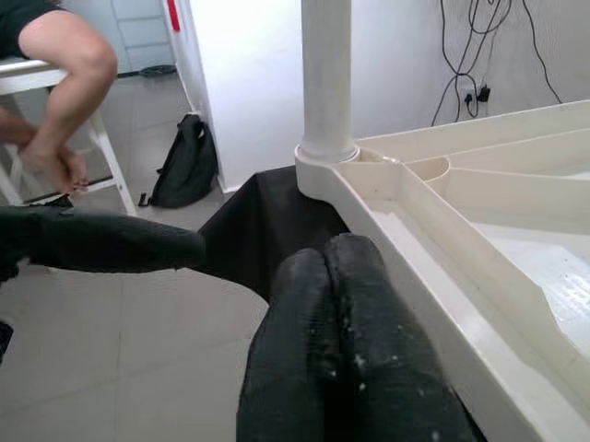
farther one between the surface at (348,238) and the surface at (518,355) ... The surface at (518,355)
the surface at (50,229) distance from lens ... 150 millimeters
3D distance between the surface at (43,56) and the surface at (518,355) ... 1332 millimeters
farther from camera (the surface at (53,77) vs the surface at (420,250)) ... The surface at (53,77)
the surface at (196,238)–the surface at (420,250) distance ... 135 millimeters
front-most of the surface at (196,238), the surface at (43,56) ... The surface at (196,238)
